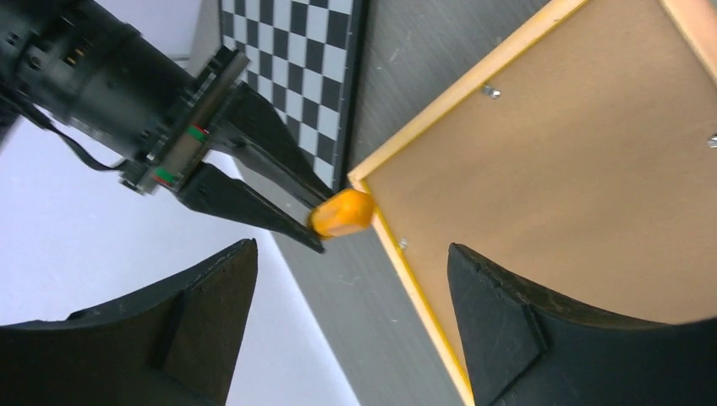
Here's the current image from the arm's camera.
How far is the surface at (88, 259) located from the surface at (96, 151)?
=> 19.4 cm
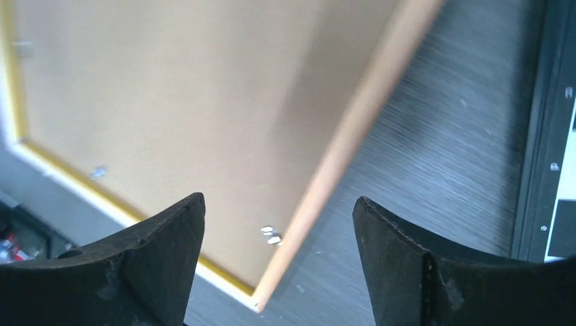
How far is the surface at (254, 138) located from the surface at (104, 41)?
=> 14.1 cm
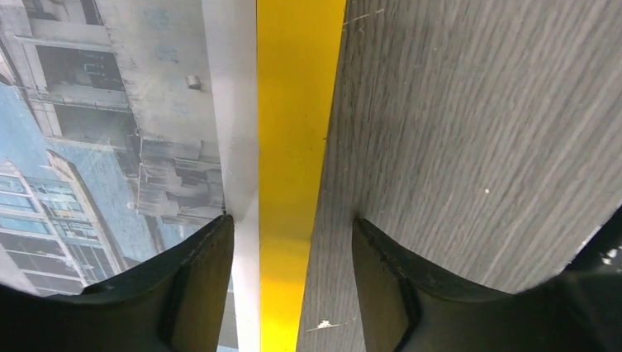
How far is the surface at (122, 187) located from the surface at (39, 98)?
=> 4.5 cm
